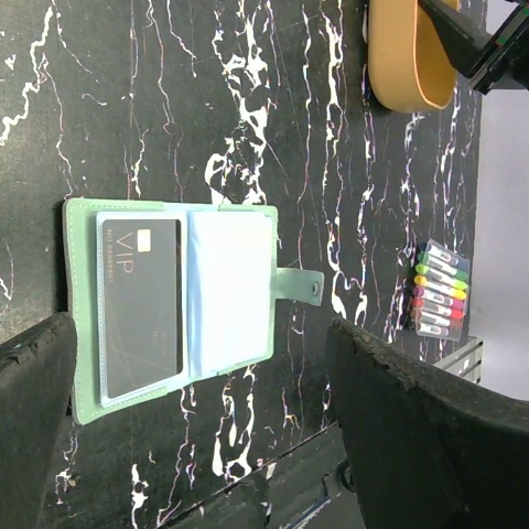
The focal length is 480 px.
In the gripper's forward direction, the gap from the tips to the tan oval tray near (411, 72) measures 27.8 centimetres.
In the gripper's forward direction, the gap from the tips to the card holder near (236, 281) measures 9.9 centimetres.
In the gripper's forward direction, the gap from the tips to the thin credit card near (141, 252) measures 7.6 centimetres.
